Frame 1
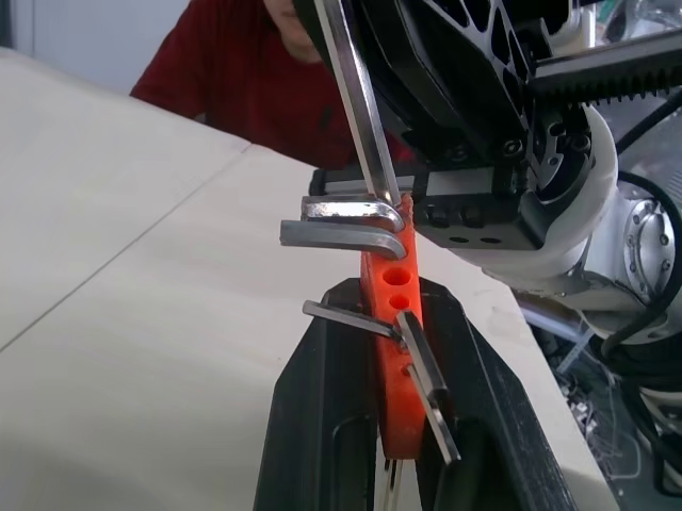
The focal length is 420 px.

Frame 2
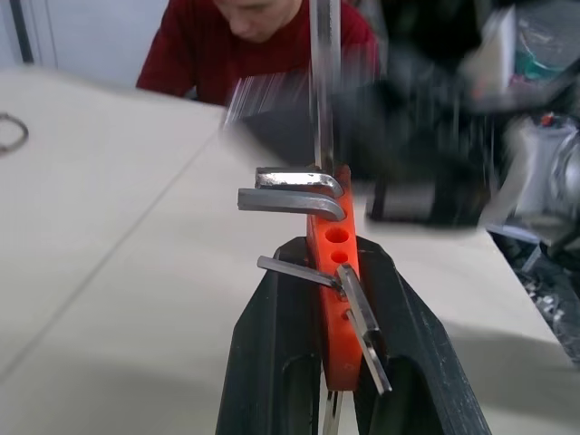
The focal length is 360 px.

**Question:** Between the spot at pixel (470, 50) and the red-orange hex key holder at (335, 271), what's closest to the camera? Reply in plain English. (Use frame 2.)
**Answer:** Of the spot at pixel (470, 50) and the red-orange hex key holder at (335, 271), nearest the camera position is the red-orange hex key holder at (335, 271).

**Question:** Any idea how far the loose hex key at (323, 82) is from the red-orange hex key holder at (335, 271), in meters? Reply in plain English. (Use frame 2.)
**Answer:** As the crow flies, the loose hex key at (323, 82) to the red-orange hex key holder at (335, 271) is 0.042 metres.

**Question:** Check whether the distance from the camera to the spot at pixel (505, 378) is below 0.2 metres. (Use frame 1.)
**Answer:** yes

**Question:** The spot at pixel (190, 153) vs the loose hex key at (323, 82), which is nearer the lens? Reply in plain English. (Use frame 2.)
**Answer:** Looking at the spot at pixel (190, 153) and the loose hex key at (323, 82), the camera sits closer to the loose hex key at (323, 82).

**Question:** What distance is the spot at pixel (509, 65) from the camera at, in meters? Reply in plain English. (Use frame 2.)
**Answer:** Along the camera's viewing axis, the spot at pixel (509, 65) is 0.137 metres out.

